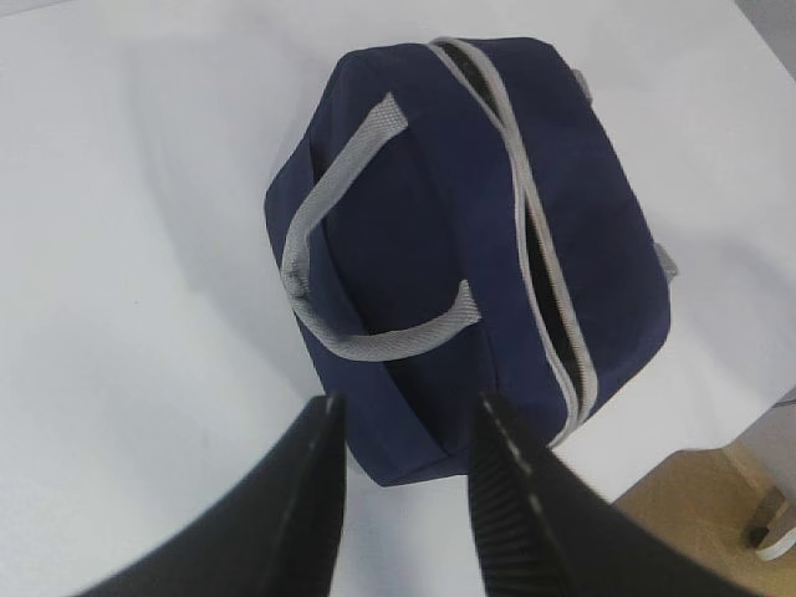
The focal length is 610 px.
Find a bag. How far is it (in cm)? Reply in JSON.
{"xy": [460, 233], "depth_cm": 28.5}
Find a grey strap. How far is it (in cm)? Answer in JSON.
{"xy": [386, 121], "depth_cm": 29.6}
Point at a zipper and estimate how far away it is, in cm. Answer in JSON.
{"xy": [567, 355], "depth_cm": 30.7}
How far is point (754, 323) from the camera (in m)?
0.61
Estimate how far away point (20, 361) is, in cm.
41.8
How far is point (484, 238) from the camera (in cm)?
28.6
